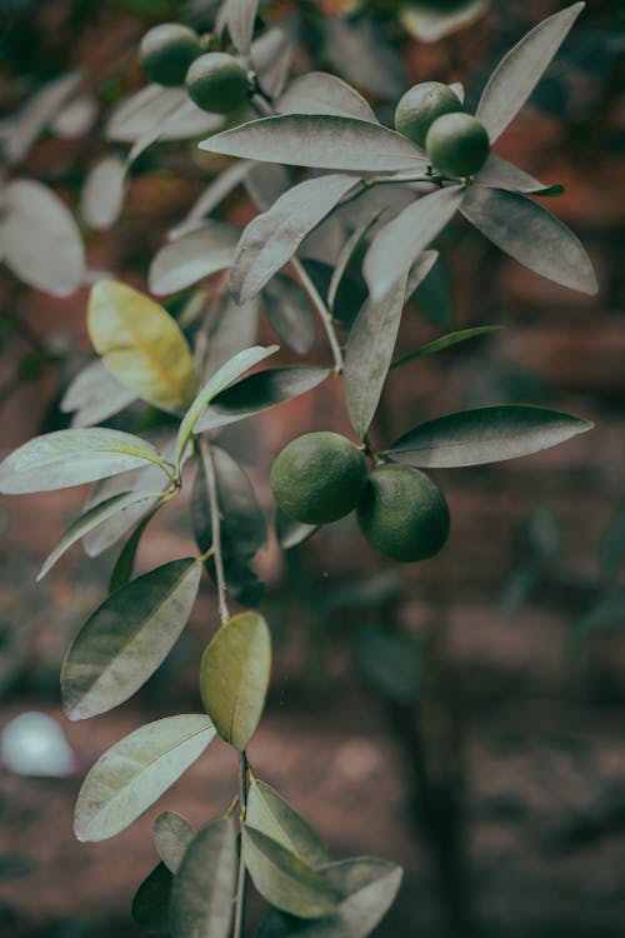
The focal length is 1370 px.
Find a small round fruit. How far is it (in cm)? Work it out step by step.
Position in the image: (318, 478)
Opposite edges: (278, 504), (359, 450)
Apparent span = √((359 - 278)² + (504 - 450)²) = 97 px
Real span ≈ 2.8 cm
Distance = focal length × real span / apparent span = 1370 × 2.8 / 97 = 39.5 cm
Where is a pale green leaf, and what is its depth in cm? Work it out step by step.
Position in the image: (486, 437)
Opposite edges: (389, 452), (589, 422)
Apparent span = √((589 - 389)² + (452 - 422)²) = 202 px
Real span ≈ 5.9 cm
Distance = focal length × real span / apparent span = 1370 × 5.9 / 202 = 40.0 cm
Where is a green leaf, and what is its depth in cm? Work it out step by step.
Position in the image: (320, 144)
Opposite edges: (200, 144), (425, 156)
Apparent span = √((425 - 200)² + (156 - 144)²) = 225 px
Real span ≈ 6.4 cm
Distance = focal length × real span / apparent span = 1370 × 6.4 / 225 = 39.0 cm
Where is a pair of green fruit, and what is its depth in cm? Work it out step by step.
Position in the image: (373, 495)
Opposite edges: (276, 459), (448, 533)
Apparent span = √((448 - 276)² + (533 - 459)²) = 187 px
Real span ≈ 5.4 cm
Distance = focal length × real span / apparent span = 1370 × 5.4 / 187 = 39.6 cm
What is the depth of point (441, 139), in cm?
36.2
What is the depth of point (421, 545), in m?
0.393
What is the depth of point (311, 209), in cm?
39.3
